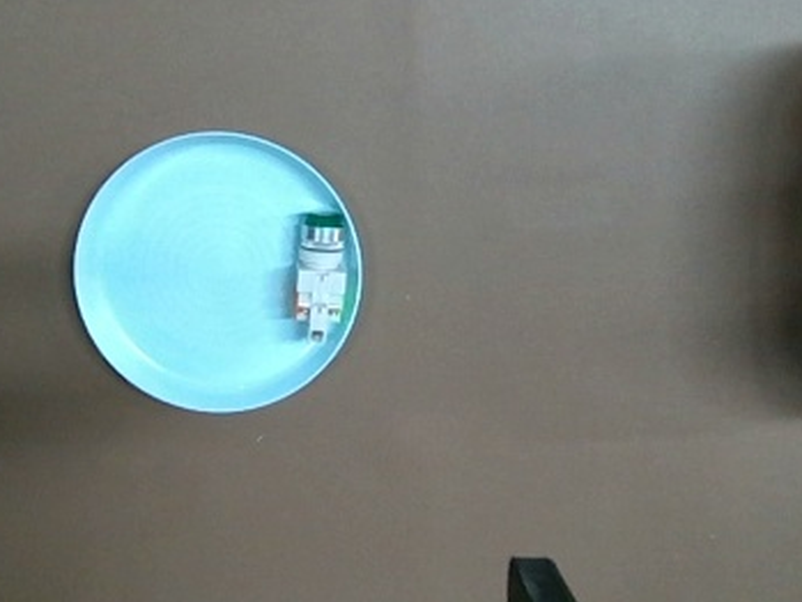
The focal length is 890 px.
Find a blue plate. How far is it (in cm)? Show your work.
Position in the image: (189, 235)
Endpoints: (116, 170), (318, 372)
Apparent span = √((318 − 116)² + (372 − 170)²) = 286 px
Real span ≈ 18.5 cm
Distance from the camera = focal length × real span ÷ apparent span = 890 × 18.5 ÷ 286 = 57.6 cm
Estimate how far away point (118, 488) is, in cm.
61.4
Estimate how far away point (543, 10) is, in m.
0.561
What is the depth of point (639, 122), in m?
0.575
